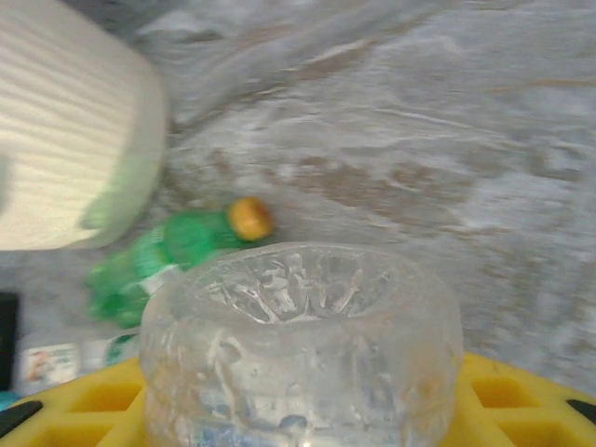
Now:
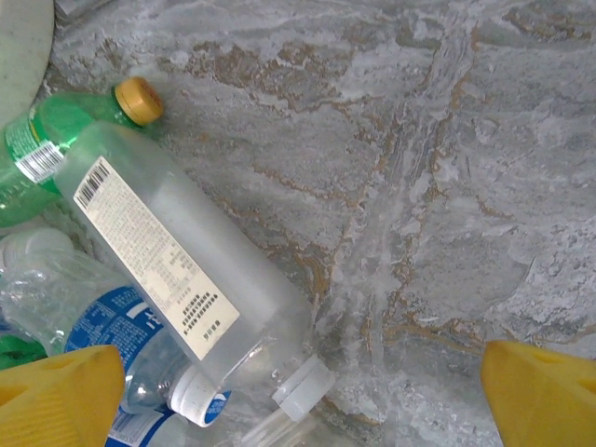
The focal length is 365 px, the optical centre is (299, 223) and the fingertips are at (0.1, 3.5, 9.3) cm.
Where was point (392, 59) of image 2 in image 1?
[523, 188]
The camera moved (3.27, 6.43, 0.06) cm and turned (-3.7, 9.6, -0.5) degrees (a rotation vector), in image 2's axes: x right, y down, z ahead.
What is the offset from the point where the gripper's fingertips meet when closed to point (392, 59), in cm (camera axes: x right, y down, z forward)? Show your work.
Match in image 1: (523, 188)
Lens distortion: small
Without the rotation = (523, 188) rotated by (3.7, -9.6, 0.5) degrees = (448, 169)
Parallax in y = 169 − 59 = 110 px
Pixels from centre = 169 − 223 = -54 px
Depth = (focal length × move down − pixels from centre × move ahead) / parallax = (365 × 6.43 − (-54) × 0.06) / 110 = (2346.95 − (-3.24)) / 110 = 2350.19 / 110 = 21.4 cm
Right of the camera ≈ 5.5 cm
Down from the camera ≈ -9.8 cm
Offset = (right, down, depth) − fingertips = (5.5, -9.8, 21.4) − (0.1, 3.5, 9.3) = (5.4, -13.3, 12.1) cm
Would closing now pinch that exact spot? no
